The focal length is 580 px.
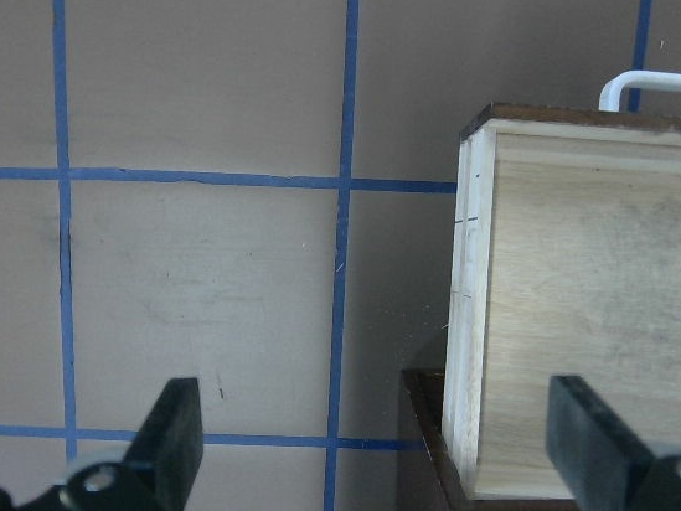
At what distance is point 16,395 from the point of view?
0.524 m

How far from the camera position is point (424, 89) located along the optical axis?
483 mm

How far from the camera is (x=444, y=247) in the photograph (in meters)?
0.507

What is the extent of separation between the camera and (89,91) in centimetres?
47.8

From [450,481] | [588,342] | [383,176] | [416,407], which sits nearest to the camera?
[450,481]

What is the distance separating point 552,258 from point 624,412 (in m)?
0.116

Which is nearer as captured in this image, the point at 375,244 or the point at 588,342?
the point at 588,342

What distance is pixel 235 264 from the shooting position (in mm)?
506

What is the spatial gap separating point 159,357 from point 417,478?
0.814 feet

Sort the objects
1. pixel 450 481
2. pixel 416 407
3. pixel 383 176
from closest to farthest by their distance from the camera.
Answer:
pixel 450 481
pixel 416 407
pixel 383 176

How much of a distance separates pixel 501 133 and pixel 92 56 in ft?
1.112

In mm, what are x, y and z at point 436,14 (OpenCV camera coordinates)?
(78, -198, 473)

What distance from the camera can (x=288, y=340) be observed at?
519 millimetres

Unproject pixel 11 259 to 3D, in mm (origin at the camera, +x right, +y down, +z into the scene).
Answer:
(-287, 4, 502)

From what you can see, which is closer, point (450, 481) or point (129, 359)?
point (450, 481)

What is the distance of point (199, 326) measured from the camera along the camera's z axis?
515 mm

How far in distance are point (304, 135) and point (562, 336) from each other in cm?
25.6

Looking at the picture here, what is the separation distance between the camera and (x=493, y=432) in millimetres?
400

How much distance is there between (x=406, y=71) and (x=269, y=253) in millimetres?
193

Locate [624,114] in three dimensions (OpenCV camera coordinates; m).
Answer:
(0.164, -0.081, 0.334)

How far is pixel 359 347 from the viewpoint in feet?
1.710

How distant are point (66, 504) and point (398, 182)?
426 mm
